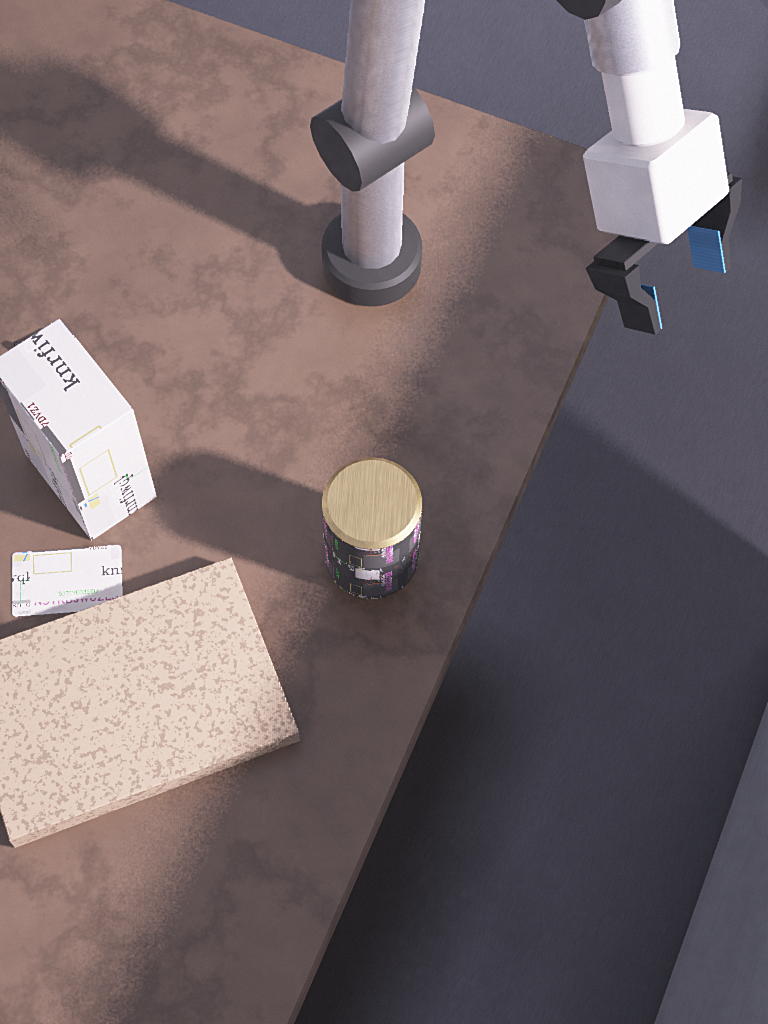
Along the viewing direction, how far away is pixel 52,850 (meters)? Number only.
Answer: 1.29
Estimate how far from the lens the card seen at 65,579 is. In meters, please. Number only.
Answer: 1.38
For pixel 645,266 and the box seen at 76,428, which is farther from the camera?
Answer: pixel 645,266
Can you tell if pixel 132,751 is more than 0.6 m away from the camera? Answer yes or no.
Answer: Yes
